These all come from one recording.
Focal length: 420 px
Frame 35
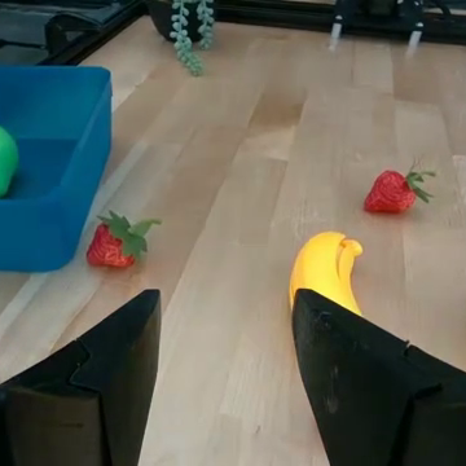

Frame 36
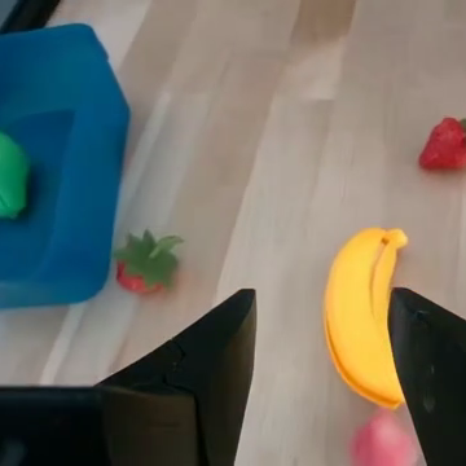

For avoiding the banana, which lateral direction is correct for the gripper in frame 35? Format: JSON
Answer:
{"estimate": "left"}
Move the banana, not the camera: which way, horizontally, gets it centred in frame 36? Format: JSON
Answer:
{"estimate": "left"}
